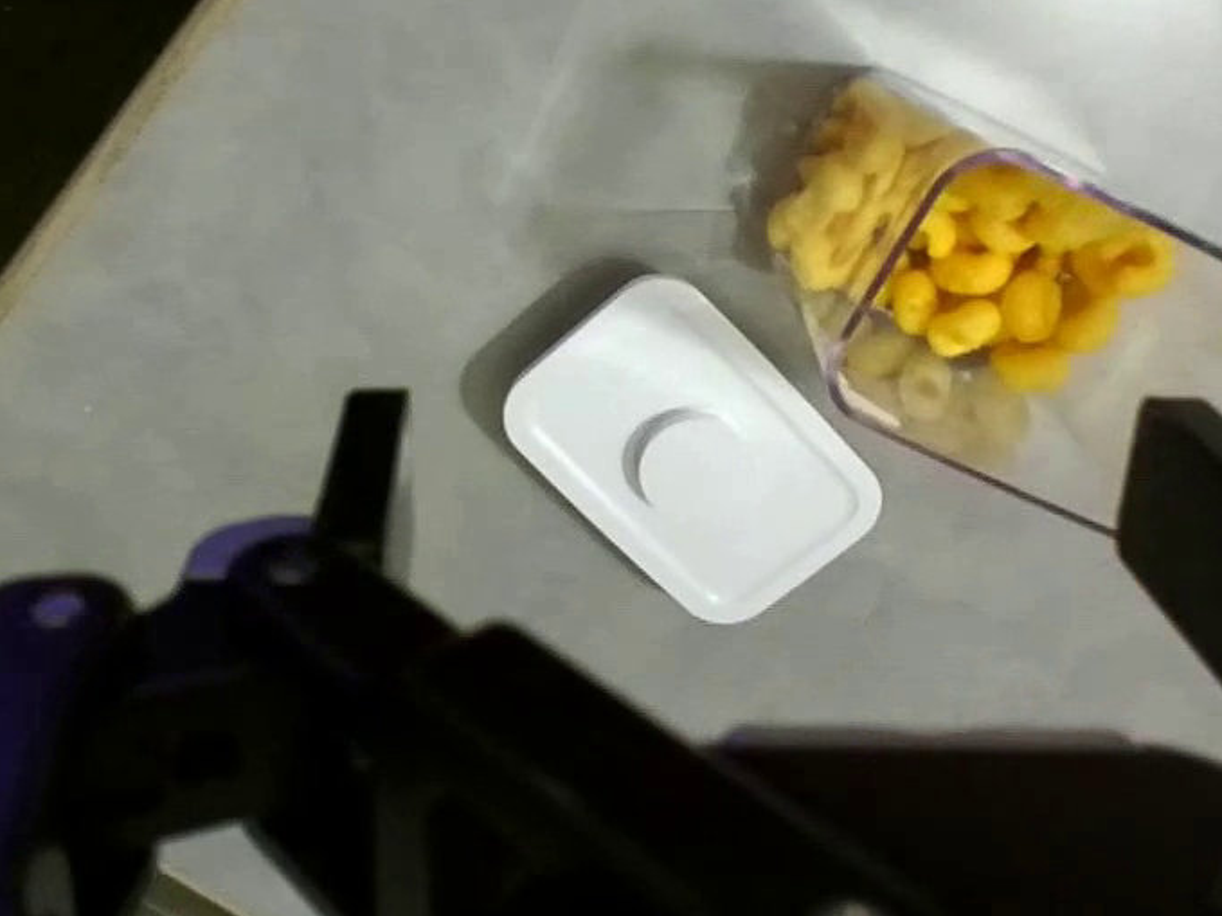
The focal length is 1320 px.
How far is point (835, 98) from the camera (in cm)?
54.1
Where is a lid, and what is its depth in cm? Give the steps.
Pixel: (663, 425)
Endpoints: (608, 537), (777, 373)
Span in pixels = sqrt((777 - 608)^2 + (537 - 373)^2) = 235 px
Physical span: about 10.5 cm
Distance = focal length * physical span / span in pixels = 1320 * 10.5 / 235 = 59.0 cm
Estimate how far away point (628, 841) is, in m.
0.08
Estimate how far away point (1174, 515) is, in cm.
14.9
